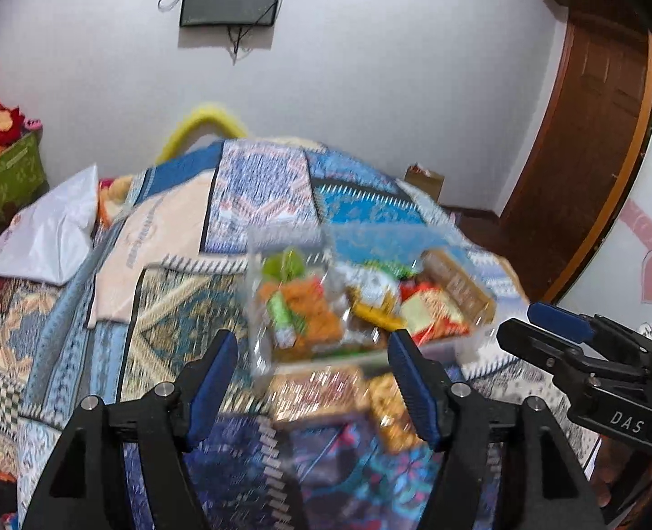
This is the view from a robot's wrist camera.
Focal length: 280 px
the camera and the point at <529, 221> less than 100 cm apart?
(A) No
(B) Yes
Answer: (A) No
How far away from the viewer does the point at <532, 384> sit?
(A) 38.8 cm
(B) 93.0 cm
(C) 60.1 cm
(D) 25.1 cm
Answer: (D) 25.1 cm
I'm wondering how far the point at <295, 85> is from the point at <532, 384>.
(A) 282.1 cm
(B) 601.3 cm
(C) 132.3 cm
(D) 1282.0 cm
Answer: (C) 132.3 cm
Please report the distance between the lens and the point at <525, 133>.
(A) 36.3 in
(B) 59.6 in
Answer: (B) 59.6 in
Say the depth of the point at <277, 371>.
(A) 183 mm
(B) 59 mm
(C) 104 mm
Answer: (A) 183 mm
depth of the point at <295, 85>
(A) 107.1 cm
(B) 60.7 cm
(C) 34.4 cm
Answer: (A) 107.1 cm
